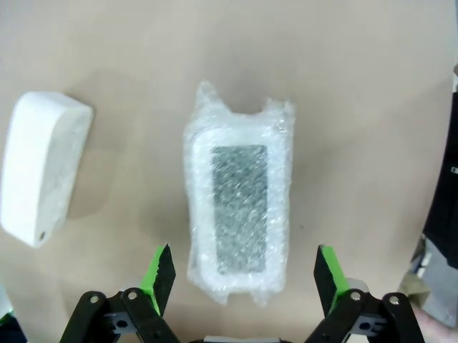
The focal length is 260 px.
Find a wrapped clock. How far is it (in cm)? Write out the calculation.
Position in the image: (237, 222)
Edges: (187, 191), (288, 195)
Size in the image = √((288 - 187)² + (195 - 191)²) = 101 px
Actual size ≈ 7.9 cm
Distance from the camera = focal length × actual size / size in the image = 260 × 7.9 / 101 = 20.3 cm
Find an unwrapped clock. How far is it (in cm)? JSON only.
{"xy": [39, 168], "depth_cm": 16.3}
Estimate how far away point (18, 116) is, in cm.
15.2
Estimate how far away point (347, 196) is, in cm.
25.0
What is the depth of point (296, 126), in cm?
23.2
